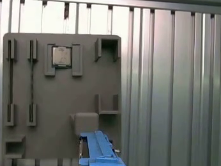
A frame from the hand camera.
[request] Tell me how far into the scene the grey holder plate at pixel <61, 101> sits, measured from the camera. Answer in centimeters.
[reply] About 43.5 centimeters
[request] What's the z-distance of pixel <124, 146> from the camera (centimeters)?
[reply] About 46.0 centimeters
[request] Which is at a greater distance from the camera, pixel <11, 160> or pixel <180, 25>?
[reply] Pixel <180, 25>
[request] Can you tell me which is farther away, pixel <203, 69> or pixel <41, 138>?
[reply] Pixel <203, 69>
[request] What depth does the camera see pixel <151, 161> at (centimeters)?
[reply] About 46.6 centimeters
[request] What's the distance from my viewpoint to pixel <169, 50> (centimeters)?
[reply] About 49.1 centimeters
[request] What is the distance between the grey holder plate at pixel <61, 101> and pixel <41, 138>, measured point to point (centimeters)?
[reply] About 7.2 centimeters
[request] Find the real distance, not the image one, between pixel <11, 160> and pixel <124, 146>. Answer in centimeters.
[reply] About 20.3 centimeters
